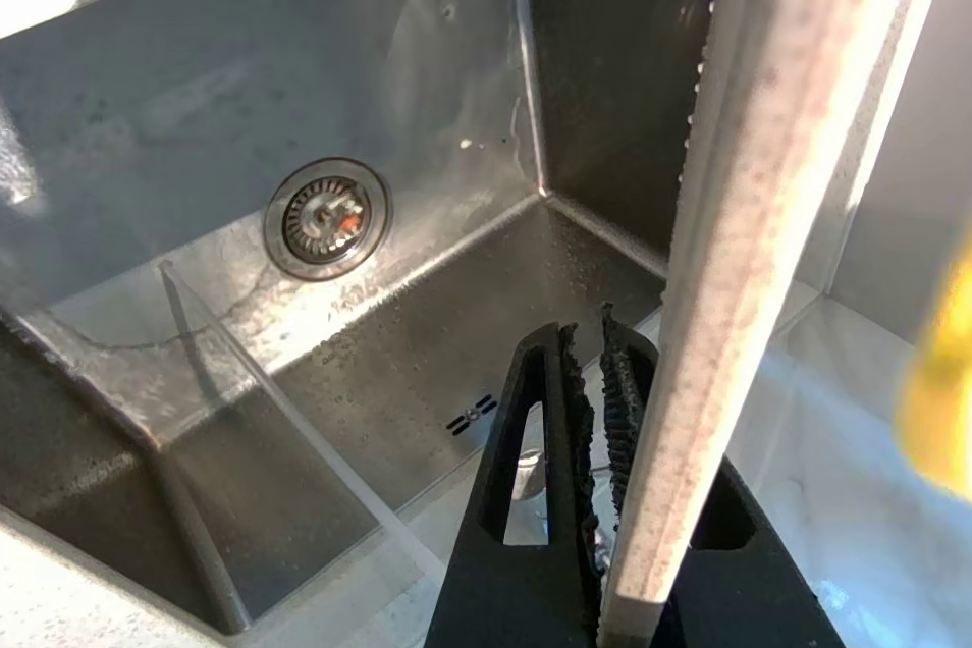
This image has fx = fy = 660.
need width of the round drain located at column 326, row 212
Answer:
11.3 cm wide.
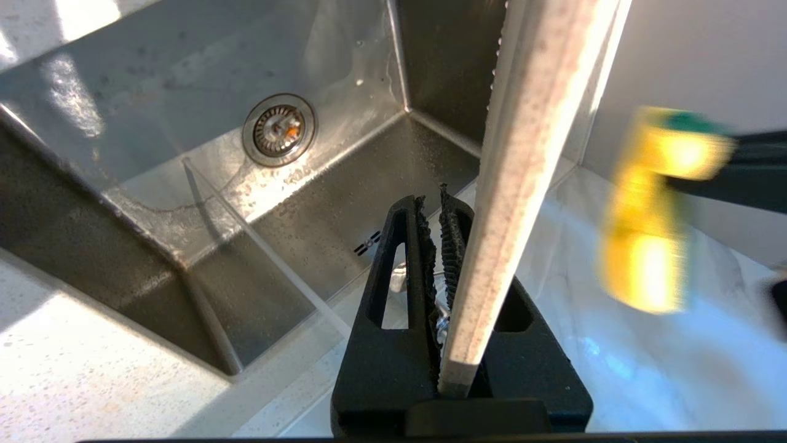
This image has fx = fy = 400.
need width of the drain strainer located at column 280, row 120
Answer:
11.7 cm wide.
